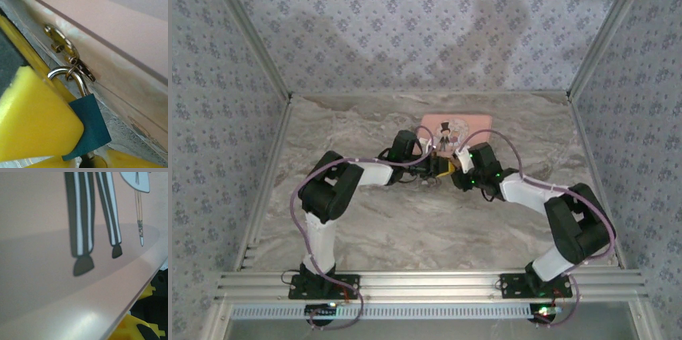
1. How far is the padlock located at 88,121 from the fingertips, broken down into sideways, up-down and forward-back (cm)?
0 cm to the left, 3 cm up, 1 cm back
